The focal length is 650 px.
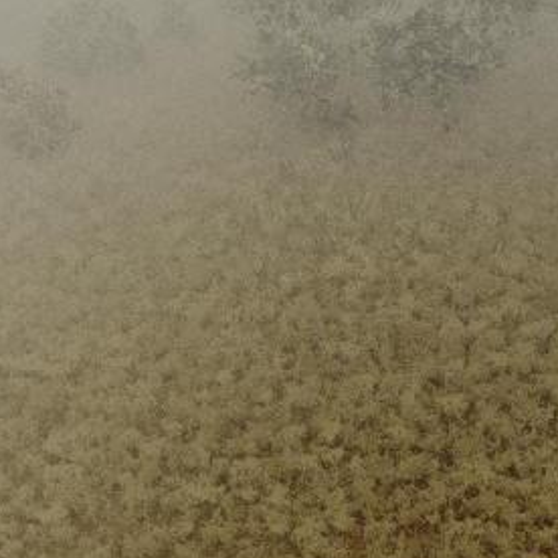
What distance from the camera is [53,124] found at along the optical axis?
27.9 metres

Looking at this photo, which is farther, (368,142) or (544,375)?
(368,142)

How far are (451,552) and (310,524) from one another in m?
2.63

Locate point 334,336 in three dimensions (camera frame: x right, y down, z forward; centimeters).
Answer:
(147, 152, 1623)

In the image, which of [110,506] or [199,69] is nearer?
[110,506]

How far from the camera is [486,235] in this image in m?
18.3

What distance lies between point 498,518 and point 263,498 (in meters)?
4.55

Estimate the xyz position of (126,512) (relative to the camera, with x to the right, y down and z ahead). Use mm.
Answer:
(-2818, 4458, 12267)

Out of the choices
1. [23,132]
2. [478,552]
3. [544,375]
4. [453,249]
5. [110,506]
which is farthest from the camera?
[23,132]

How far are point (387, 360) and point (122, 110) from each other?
18.5 m

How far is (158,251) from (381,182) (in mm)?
7382

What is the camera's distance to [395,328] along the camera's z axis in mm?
16260

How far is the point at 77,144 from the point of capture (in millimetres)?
26248

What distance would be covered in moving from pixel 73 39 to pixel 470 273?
2221 cm

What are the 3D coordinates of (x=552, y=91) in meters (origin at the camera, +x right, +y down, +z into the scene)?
(11.27, -7.53, 26.15)

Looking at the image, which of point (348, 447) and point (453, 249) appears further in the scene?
point (453, 249)

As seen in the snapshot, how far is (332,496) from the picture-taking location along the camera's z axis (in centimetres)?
1217

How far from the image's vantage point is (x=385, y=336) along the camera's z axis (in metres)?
15.9

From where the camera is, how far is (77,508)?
12839mm

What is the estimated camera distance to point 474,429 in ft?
43.6

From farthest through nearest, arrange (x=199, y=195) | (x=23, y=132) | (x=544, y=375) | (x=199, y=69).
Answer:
(x=199, y=69) > (x=23, y=132) > (x=199, y=195) > (x=544, y=375)

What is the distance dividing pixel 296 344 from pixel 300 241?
13.7 feet

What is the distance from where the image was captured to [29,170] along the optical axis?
2460 cm
